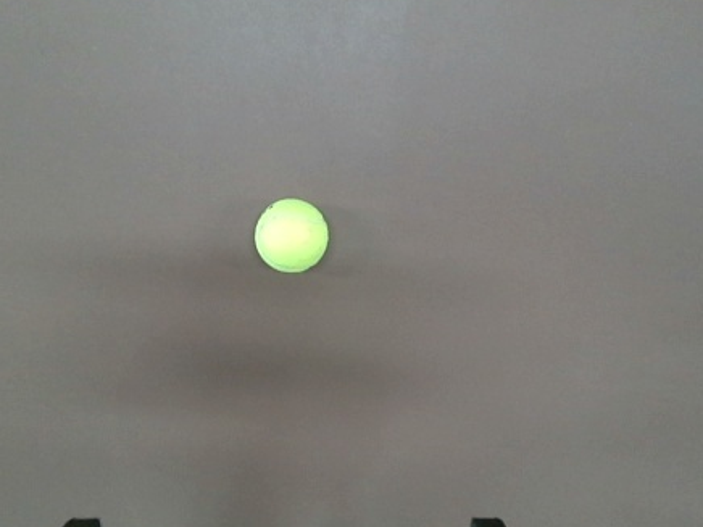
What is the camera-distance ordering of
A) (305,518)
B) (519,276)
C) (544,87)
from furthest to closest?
(305,518) > (519,276) > (544,87)

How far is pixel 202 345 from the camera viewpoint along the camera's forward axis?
609 millimetres

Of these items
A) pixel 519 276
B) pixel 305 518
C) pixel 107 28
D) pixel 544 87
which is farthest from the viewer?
pixel 305 518

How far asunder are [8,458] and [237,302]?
297 mm

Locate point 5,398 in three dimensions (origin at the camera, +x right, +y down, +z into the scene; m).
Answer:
(-0.349, 0.137, 0.608)

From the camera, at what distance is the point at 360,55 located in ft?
1.818

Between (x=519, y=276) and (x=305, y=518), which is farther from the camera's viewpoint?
(x=305, y=518)

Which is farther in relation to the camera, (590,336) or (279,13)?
(590,336)

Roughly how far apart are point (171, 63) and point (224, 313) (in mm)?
232

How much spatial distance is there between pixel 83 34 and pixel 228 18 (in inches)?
4.94

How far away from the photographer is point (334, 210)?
23.07 inches

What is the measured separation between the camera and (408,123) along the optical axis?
571 millimetres

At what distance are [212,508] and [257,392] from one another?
14.6cm

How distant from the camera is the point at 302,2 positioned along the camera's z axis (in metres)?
0.540

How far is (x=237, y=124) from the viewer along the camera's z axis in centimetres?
56.1

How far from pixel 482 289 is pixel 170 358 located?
1.034 feet

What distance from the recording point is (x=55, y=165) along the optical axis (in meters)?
0.558

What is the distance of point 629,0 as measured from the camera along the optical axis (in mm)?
558

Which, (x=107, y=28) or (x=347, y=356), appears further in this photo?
(x=347, y=356)

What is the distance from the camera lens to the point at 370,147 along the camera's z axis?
574 mm

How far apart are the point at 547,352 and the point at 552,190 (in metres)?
0.162

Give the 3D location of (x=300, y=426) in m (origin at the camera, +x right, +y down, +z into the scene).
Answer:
(-0.053, 0.168, 0.636)

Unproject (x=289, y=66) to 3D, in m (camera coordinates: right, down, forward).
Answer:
(-0.055, -0.171, 0.552)
